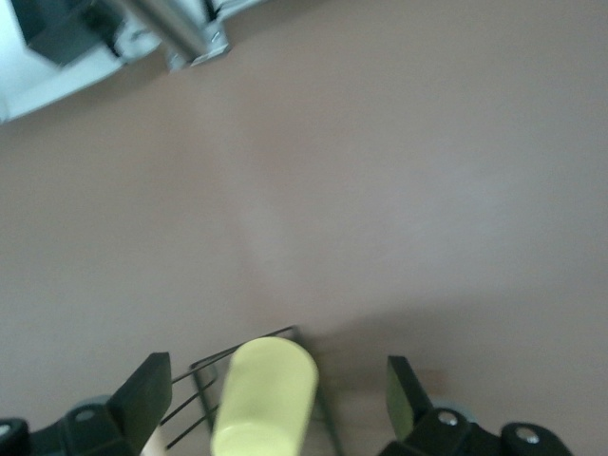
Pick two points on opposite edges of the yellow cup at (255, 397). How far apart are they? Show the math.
Actual size ≈ 6.9 cm
Opposite edges: (222, 390), (311, 411)
Size in pixels = √((311 - 222)² + (411 - 390)²) = 91 px
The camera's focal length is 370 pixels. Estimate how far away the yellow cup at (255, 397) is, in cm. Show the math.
Depth = focal length · actual size / size in pixels = 370 · 6.9 / 91 = 28.1 cm
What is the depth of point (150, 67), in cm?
47.1
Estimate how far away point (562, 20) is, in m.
0.351
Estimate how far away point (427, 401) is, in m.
0.117
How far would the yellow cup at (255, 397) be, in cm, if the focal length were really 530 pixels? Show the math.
Depth = focal length · actual size / size in pixels = 530 · 6.9 / 91 = 40.2 cm
